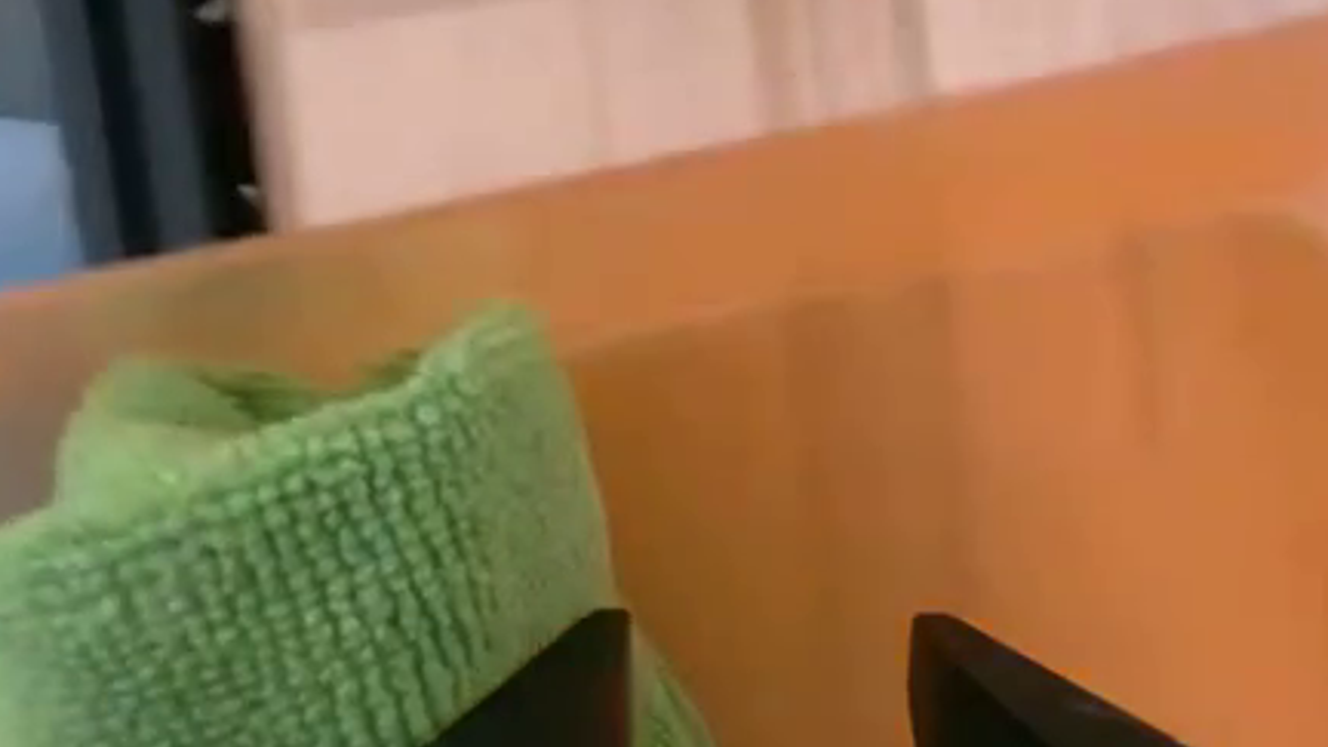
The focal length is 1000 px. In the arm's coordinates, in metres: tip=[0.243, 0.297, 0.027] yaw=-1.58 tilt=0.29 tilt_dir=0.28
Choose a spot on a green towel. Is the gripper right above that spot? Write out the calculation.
Green towel: pixel (268, 637)
Where the gripper would land: (794, 596)
Offset right in the image ≈ -0.046 m
Offset up in the image ≈ 0.008 m, after correcting for the viewing angle (in raw pixels, the point is below the landing spot)
Image right, in the arm's axes = (cos(yaw), sin(yaw)) = (cos(-1.58), sin(-1.58)) = (-0.009, -1.000)
Image up, in the arm's axes = (-sin(yaw), cos(yaw)) = (1.000, -0.009)
Move = offset right × image right + offset up × image up = -0.046 × (-0.009, -1.000) + 0.008 × (1.000, -0.009) = (0.008, 0.046) m
Target = tip + move = (0.243, 0.297) + (0.008, 0.046) = (0.251, 0.343) m
Distance to move = √(0.008² + 0.046²) = 0.047 m
Lined up (within 0.02 m)? 0.047 ≥ 0.02, so no
